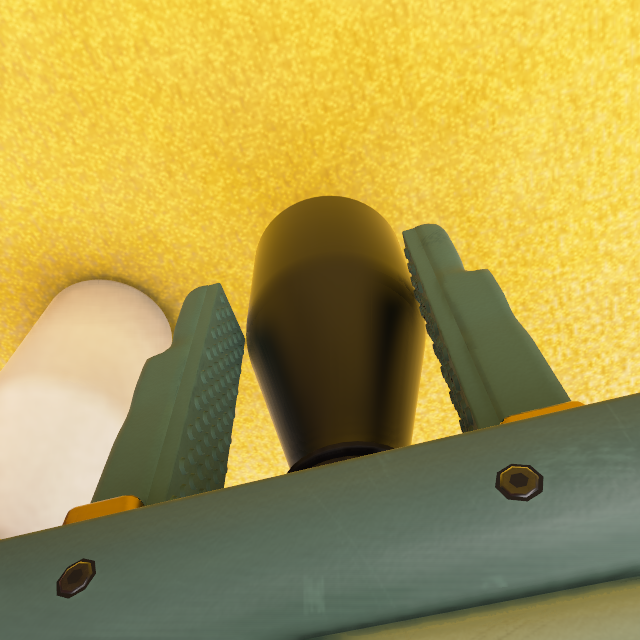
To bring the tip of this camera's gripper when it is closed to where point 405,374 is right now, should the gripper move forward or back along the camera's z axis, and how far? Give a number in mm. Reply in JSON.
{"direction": "back", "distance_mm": 22}

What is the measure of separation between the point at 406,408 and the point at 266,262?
64 millimetres

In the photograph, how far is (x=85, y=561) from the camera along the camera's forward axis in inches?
2.57

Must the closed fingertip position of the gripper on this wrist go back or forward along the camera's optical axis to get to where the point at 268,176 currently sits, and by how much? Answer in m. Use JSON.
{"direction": "forward", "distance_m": 0.086}

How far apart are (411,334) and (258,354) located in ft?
0.130

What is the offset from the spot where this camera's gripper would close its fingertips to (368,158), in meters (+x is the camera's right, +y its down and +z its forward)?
(0.021, -0.059, 0.083)

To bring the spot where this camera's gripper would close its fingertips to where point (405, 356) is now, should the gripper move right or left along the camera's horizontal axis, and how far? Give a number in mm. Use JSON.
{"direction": "right", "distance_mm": 21}

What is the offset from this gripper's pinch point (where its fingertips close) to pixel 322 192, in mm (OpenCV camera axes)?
(1, -47, 90)

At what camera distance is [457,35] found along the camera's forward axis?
0.694 ft

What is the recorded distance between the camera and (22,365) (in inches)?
8.01

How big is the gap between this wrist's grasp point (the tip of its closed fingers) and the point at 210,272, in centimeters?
12.1

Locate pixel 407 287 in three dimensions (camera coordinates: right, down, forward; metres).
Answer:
(0.024, -0.009, 0.151)

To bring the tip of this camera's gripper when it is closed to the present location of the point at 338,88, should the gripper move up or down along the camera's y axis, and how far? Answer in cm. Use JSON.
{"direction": "up", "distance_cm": 8.2}

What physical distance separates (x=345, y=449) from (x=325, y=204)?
95mm

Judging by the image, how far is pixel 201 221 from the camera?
0.813ft

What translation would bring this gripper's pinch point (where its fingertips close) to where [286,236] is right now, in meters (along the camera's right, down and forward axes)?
(-0.010, -0.016, 0.015)

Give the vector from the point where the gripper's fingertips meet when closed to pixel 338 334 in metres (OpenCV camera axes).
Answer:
(0.004, 0.012, -0.023)

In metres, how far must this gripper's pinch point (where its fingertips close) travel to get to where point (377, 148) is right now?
0.105

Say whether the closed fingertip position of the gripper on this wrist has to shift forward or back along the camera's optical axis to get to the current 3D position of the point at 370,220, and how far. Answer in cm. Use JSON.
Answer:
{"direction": "forward", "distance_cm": 2.3}

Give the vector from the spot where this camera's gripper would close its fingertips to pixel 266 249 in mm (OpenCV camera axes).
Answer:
(-16, -13, 20)
